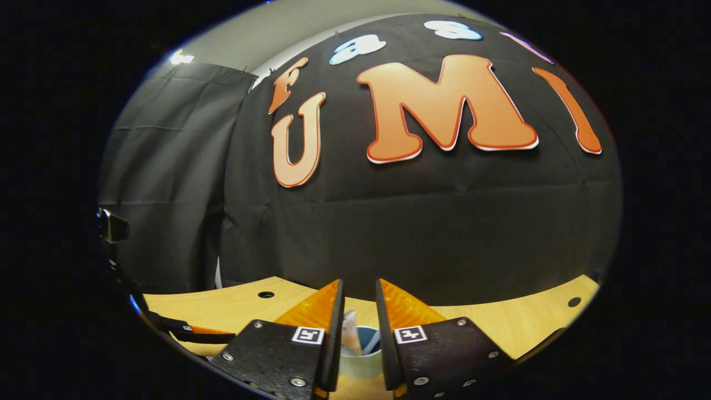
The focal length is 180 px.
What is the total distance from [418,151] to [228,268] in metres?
0.902

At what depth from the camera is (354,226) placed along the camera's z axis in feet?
1.285

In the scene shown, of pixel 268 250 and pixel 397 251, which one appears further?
pixel 268 250

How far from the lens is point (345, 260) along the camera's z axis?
0.414 metres

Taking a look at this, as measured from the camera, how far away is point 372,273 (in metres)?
0.379

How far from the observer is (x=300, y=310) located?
0.084 metres

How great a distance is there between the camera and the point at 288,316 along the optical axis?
0.249ft

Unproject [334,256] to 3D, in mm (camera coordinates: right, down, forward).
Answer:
(-59, 148, 432)

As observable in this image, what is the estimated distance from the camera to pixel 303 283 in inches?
20.30

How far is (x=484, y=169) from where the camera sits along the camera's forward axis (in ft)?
0.791

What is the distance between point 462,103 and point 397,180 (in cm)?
22.2

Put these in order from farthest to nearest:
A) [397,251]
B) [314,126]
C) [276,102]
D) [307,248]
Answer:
[276,102] > [307,248] > [314,126] > [397,251]

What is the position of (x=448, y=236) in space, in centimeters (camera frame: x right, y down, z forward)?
(16.5, 6.5, 28.9)

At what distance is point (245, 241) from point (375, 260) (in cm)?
56.7

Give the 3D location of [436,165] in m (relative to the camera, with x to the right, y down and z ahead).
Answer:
(0.139, -0.080, 0.287)

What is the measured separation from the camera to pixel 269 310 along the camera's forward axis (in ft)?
1.082

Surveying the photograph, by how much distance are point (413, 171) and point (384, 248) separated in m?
0.184

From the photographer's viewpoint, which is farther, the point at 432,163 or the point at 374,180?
the point at 374,180

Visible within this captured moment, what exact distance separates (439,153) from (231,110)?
98.5 centimetres

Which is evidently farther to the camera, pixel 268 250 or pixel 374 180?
pixel 268 250

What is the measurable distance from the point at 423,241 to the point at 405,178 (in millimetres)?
140

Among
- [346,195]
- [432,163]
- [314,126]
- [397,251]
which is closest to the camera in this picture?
[432,163]

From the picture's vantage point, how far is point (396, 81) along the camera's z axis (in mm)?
296
